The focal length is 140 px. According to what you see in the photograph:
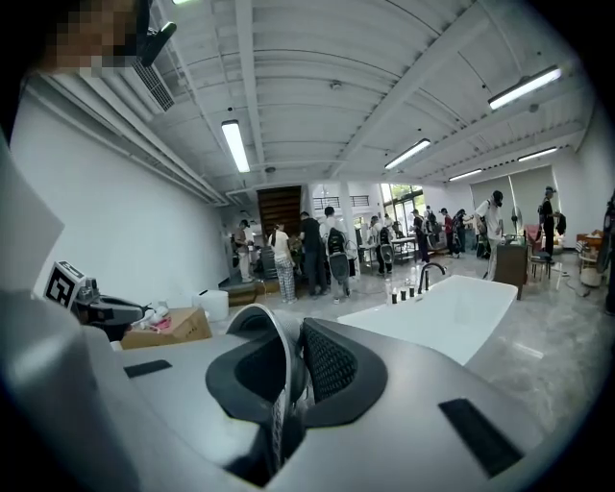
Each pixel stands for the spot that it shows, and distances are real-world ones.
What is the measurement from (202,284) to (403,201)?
6.27m

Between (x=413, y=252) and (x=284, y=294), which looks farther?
(x=413, y=252)

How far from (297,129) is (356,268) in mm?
3142

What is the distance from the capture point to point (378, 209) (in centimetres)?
444.7

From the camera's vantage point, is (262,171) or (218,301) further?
(262,171)

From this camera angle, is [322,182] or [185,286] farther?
[322,182]

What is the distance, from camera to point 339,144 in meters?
2.42

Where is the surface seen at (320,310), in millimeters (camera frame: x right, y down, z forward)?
(244, 1026, 2257)

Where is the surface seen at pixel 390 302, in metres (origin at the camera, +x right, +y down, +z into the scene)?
(0.661, 0.423, 1.003)

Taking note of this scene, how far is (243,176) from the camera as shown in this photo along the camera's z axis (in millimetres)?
3032

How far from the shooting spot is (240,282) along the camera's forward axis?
3.47m

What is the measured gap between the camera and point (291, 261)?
2.71 metres

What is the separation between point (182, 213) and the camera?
2.27m

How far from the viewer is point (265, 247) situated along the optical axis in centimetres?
366.3

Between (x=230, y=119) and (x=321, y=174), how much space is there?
2546 millimetres

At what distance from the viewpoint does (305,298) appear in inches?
111.41

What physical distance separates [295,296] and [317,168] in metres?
3.10

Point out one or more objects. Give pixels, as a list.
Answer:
- white wall (116, 222)
